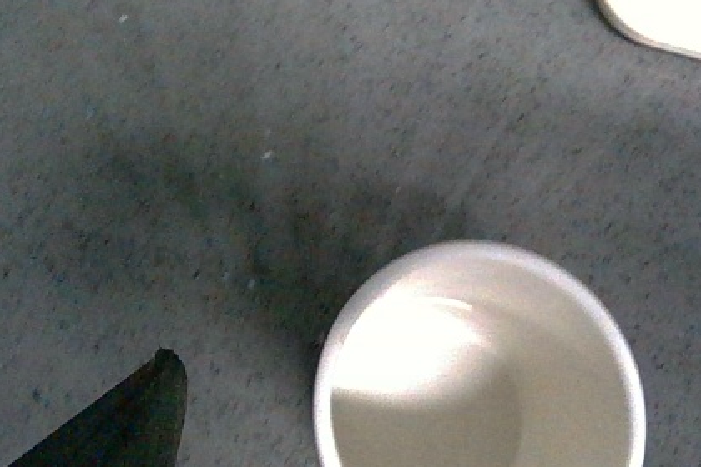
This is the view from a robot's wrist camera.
Query: Where is the mug at column 479, row 421 relative to my fingertips, in my own frame? (in centimeters) Answer in a sentence.
Result: The move is 2.5 cm right, 11.6 cm down and 10.5 cm forward.
